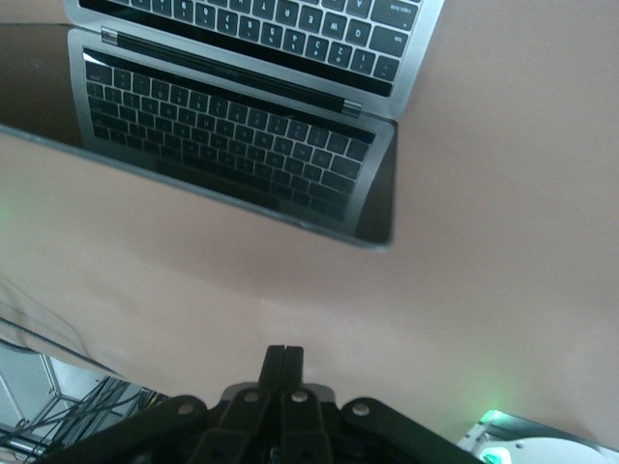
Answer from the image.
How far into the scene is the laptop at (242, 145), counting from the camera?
34.8 cm from the camera.
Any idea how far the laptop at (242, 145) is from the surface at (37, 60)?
approx 21.0 cm
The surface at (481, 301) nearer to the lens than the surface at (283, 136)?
No
